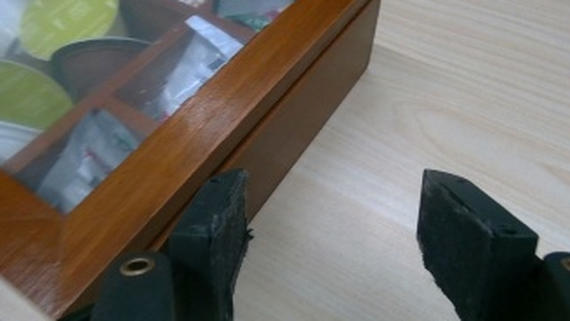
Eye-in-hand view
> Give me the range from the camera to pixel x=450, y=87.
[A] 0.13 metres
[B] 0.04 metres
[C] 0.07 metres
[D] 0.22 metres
D
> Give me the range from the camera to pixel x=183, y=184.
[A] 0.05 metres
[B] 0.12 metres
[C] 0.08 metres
B
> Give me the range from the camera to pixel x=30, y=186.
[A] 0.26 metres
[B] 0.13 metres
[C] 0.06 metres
B
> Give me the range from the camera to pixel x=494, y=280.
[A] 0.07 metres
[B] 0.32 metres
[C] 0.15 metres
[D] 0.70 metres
A
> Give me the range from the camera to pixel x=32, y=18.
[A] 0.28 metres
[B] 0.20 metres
B
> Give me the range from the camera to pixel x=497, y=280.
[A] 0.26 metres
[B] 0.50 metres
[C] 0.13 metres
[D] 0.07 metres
D
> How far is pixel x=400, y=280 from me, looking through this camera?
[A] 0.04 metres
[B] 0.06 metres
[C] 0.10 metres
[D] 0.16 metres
D
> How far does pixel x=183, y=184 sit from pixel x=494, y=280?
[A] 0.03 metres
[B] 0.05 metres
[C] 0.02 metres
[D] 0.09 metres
D
